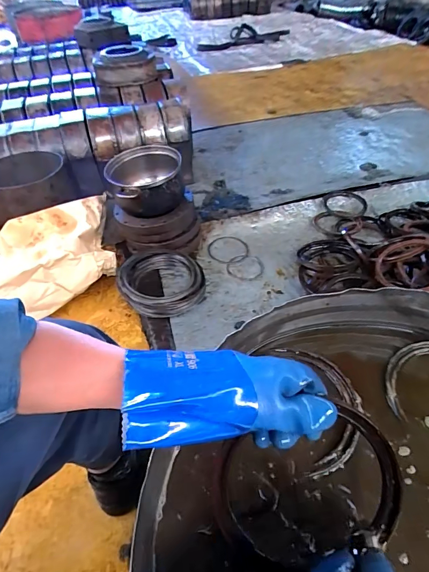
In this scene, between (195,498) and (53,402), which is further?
(195,498)

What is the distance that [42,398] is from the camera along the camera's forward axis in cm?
31.0

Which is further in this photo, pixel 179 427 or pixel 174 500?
pixel 174 500

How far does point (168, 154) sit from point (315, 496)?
36.79 inches

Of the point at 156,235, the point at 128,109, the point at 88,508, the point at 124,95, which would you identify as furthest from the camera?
the point at 124,95

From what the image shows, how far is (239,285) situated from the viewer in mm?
1019

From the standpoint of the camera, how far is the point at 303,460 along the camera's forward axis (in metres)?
0.436

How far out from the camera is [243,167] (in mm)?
1532

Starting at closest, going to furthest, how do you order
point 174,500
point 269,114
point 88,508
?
1. point 174,500
2. point 88,508
3. point 269,114

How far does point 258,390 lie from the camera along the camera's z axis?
0.320m

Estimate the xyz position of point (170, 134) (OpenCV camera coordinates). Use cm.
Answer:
(-16.5, -56.2, 131.9)

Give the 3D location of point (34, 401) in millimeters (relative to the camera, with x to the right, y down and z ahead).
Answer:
(-158, 101, 311)

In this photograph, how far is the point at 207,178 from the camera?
1.446 meters

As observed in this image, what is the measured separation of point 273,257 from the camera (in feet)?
3.648

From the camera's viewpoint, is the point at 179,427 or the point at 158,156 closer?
the point at 179,427

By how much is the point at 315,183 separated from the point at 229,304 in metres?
0.785

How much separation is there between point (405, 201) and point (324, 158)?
468 mm

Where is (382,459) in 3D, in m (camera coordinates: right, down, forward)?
(0.170, 0.176, 0.359)

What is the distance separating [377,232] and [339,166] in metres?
0.535

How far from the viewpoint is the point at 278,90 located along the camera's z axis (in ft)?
8.129

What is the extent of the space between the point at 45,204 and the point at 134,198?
0.308m

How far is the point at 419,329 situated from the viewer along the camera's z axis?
1.804ft

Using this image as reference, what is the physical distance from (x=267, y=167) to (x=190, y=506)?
4.619 feet
